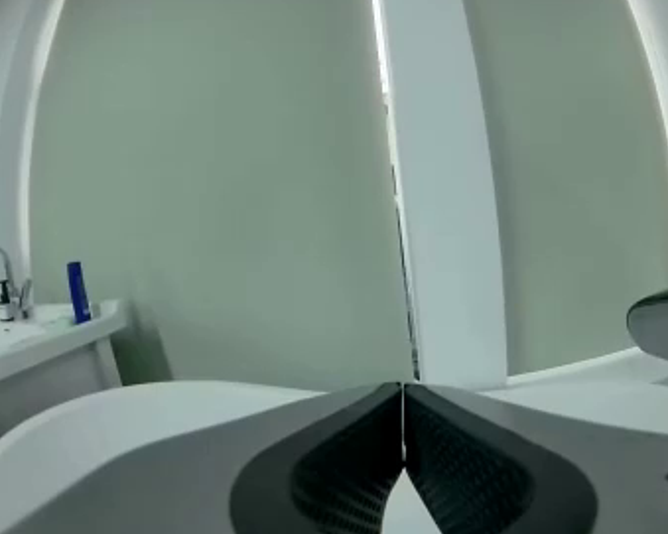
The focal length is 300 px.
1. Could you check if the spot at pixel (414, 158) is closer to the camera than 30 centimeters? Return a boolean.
False
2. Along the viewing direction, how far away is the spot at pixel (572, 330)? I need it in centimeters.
71.8 centimeters
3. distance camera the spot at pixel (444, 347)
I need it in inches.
25.7 inches
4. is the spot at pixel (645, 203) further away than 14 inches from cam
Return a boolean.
True
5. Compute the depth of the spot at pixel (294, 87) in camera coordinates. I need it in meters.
0.789 meters
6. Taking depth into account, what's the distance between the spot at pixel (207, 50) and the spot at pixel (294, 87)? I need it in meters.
0.359 meters
